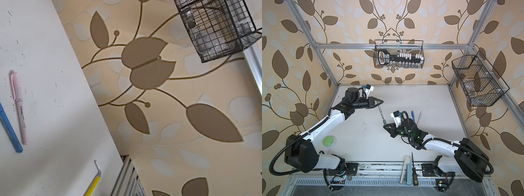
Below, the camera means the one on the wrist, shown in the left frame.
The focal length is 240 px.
the surface at (32, 98)/the surface at (16, 156) farther from lens: surface at (32, 98)
distance the surface at (153, 133) to the surface at (148, 178) (centimetres): 15.9
camera range to the surface at (145, 154) (centimetres): 84.6
d(the surface at (145, 154), the surface at (32, 98)) (centimetres): 48.2
the surface at (240, 146) depth estimate (centimetres): 77.7
distance camera to the surface at (153, 133) (centimetres): 81.8
lens-to-surface at (148, 178) distance (centimetres): 87.0
